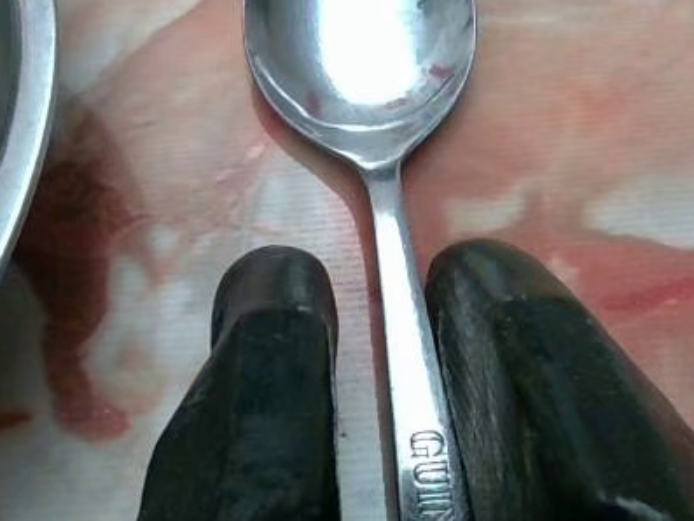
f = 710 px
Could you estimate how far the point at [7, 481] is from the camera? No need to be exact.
4 inches
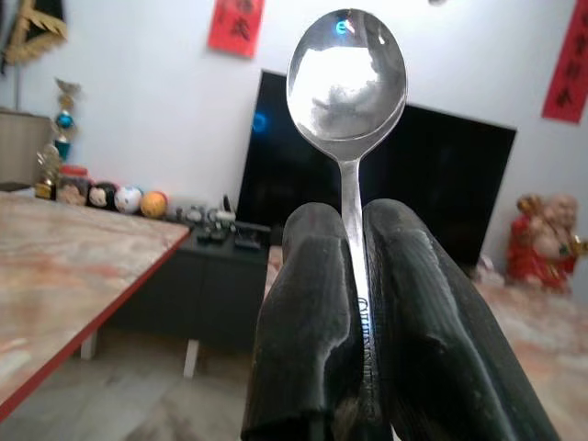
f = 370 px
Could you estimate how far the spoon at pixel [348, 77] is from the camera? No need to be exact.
5 inches
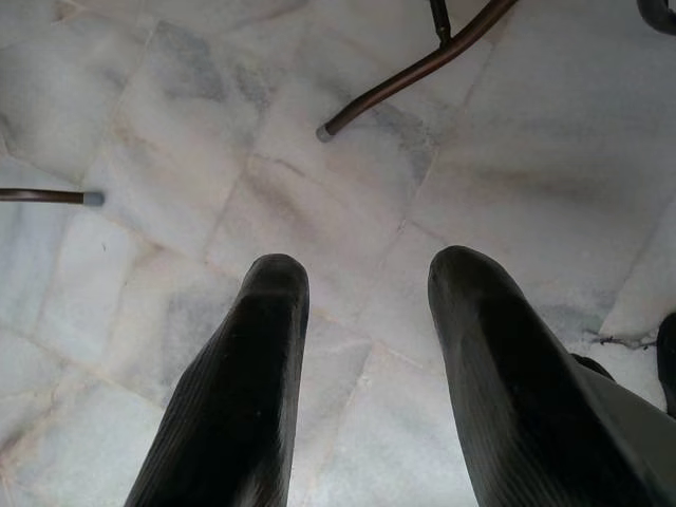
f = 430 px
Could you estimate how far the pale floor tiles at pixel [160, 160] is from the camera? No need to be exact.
29 inches
